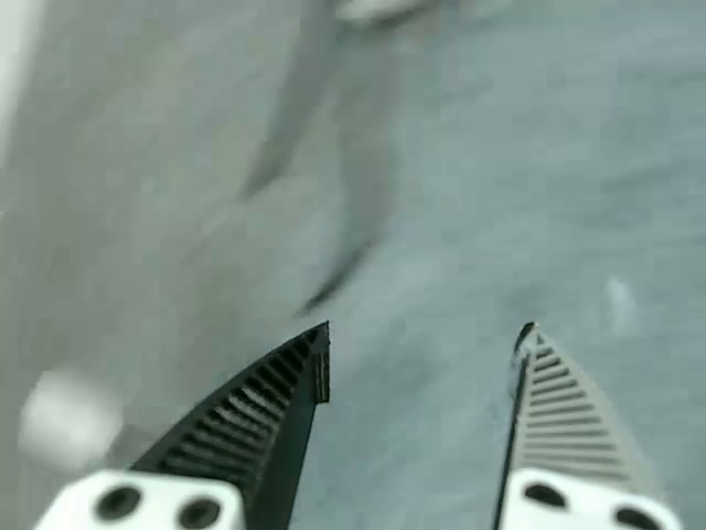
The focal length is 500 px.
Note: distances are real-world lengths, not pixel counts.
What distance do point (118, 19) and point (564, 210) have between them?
0.728 ft

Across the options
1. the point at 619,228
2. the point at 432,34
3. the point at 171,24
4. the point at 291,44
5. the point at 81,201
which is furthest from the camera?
the point at 81,201

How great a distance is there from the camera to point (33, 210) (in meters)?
0.282

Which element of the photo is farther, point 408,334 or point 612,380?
point 408,334

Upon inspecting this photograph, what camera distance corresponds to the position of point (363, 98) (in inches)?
7.34

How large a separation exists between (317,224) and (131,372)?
13.3cm

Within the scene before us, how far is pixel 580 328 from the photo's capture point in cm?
15.9

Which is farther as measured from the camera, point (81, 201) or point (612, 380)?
point (81, 201)

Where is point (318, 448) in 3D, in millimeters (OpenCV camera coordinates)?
(-14, 76, 207)

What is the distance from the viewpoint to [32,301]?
289 mm

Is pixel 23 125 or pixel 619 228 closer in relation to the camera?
pixel 619 228

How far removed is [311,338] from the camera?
124 millimetres

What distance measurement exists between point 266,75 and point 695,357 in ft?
0.594

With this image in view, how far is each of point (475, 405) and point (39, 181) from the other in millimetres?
259

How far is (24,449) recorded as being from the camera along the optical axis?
0.304 m

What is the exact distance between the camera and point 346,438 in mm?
200

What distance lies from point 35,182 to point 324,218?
187 mm

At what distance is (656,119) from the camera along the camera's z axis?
145 millimetres

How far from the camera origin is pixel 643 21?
145 millimetres

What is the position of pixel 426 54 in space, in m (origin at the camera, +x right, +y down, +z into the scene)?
(0.026, -0.073, 0.174)

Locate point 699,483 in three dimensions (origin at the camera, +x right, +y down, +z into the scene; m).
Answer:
(0.103, 0.065, 0.147)

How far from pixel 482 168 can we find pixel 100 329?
21.1 centimetres

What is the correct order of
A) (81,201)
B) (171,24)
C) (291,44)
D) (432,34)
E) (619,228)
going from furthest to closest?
(81,201) → (171,24) → (291,44) → (432,34) → (619,228)
